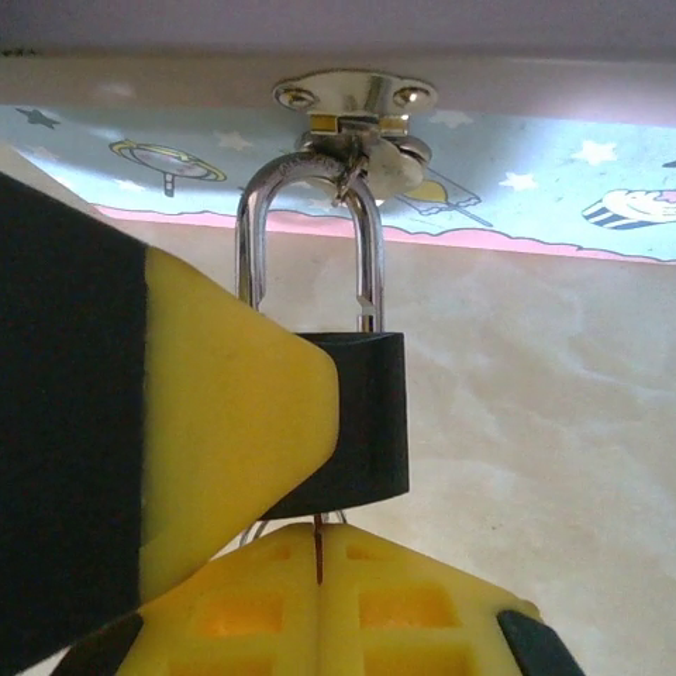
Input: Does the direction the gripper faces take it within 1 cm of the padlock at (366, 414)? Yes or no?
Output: no
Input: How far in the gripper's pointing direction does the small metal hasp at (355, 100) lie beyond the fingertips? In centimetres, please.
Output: Estimated 1.5 cm.
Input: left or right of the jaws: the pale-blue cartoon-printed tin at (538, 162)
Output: Right, judging by the image.
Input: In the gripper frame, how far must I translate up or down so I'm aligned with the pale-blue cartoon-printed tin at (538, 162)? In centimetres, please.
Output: The gripper should go 6.0 cm up.
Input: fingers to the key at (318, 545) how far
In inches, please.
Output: Roughly 0.5 in.
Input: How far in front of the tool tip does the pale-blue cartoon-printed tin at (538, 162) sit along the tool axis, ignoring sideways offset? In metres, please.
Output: 0.023 m forward.
